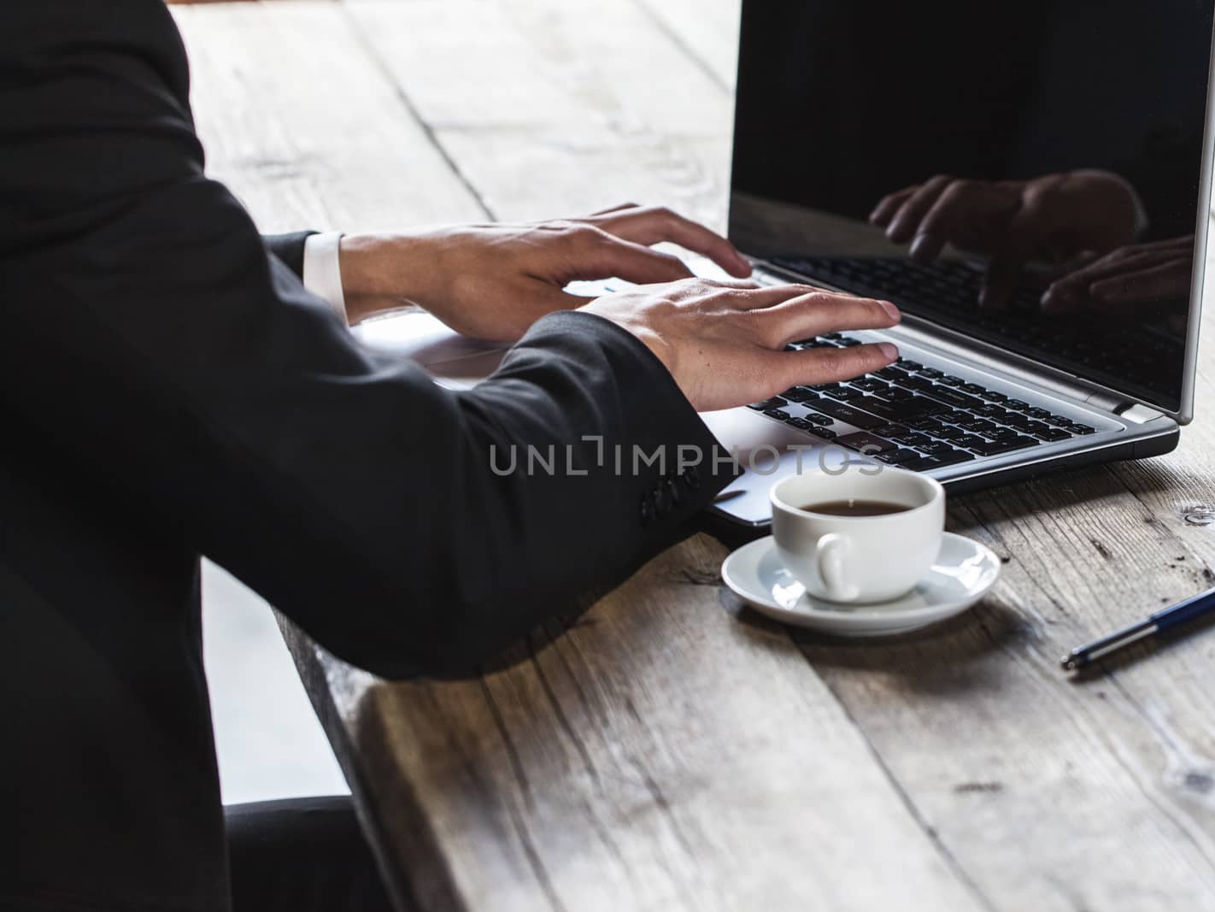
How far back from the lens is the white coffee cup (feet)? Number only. 3.9
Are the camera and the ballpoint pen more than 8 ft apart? No.
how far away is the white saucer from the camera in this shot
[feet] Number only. 3.9
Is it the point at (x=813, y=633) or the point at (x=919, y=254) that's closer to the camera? point at (x=813, y=633)
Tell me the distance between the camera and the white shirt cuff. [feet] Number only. 5.3
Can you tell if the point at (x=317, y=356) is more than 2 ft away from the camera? Yes.
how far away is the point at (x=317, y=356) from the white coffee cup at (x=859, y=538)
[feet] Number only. 0.9
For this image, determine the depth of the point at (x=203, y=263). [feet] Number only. 3.8
